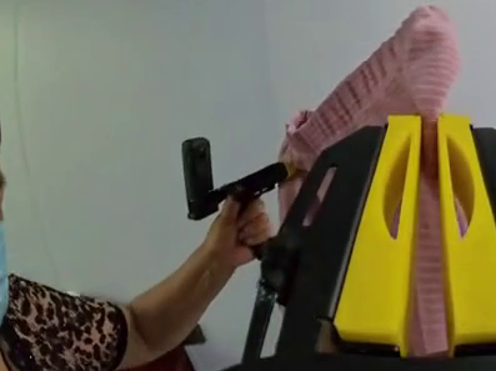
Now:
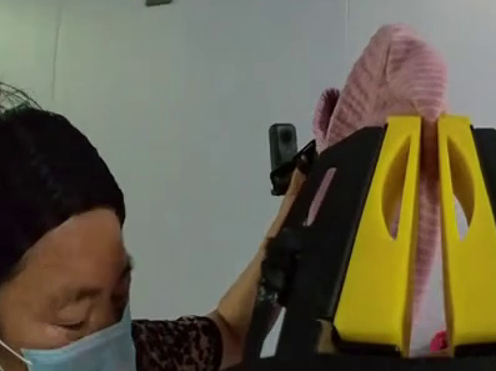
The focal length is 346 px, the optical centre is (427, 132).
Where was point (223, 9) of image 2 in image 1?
out of view
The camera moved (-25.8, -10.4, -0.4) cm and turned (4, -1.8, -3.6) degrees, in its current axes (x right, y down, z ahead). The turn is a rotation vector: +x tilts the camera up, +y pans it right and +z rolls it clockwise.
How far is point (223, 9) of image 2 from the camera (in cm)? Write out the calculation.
Match in image 1: out of view, so can't triangulate
Estimated depth ≈ 115.0 cm
